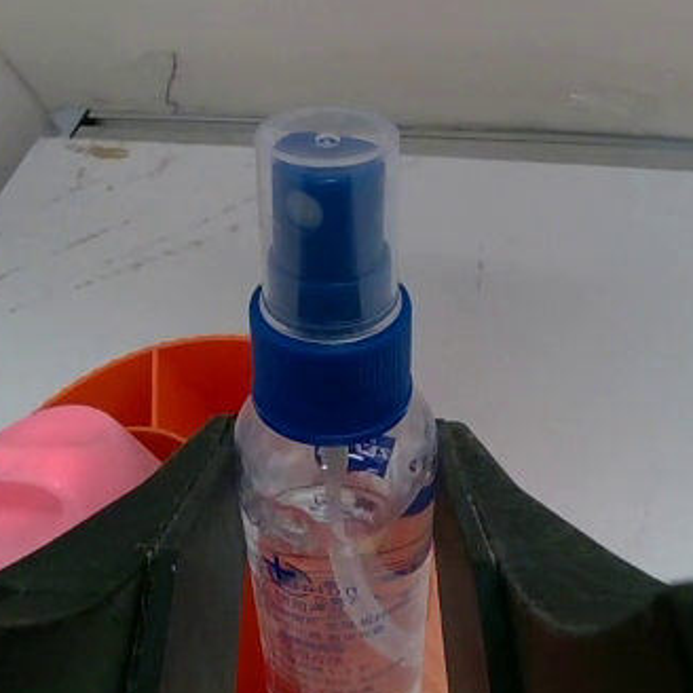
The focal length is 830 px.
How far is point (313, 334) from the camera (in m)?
0.106
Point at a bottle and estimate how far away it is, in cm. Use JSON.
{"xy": [334, 434], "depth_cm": 11.4}
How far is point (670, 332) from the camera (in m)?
0.320
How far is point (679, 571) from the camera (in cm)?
27.1
